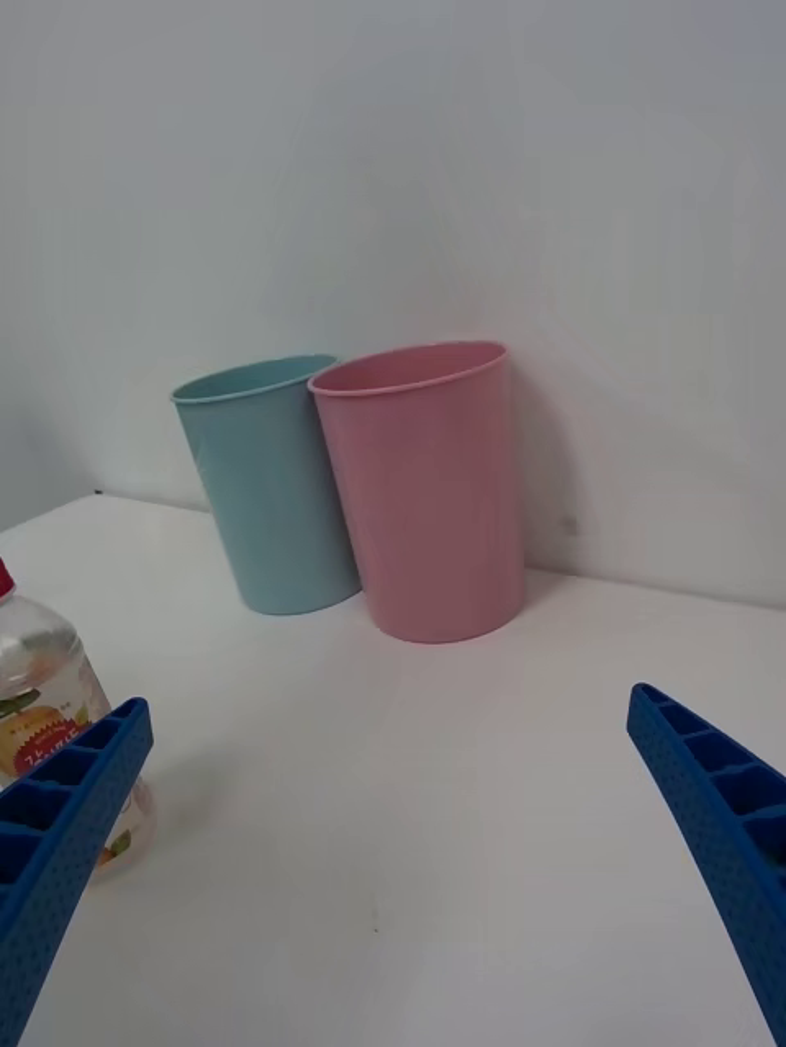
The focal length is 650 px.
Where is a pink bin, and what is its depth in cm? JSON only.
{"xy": [426, 493], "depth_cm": 48.7}
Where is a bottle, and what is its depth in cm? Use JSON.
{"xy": [40, 687], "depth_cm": 33.8}
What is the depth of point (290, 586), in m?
0.62
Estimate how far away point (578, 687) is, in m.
0.47
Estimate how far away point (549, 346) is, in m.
0.53
